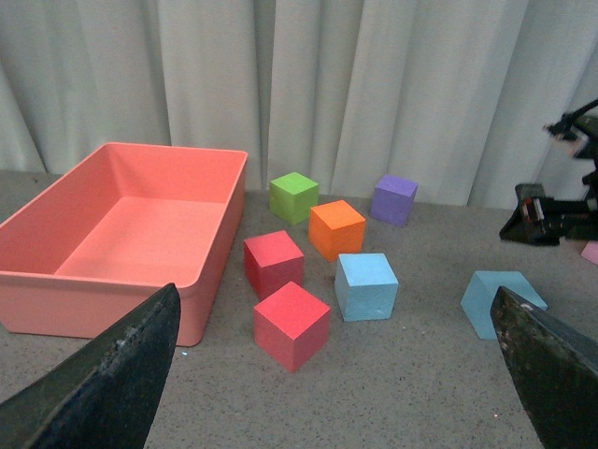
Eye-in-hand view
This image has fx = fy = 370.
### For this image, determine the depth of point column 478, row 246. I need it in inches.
24.2 inches.

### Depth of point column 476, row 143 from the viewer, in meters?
0.650 meters.

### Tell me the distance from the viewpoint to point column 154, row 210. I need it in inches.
25.4 inches.

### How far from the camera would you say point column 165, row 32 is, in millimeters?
584 millimeters.

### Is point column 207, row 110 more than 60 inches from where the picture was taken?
No.

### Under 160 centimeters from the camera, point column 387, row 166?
Yes.

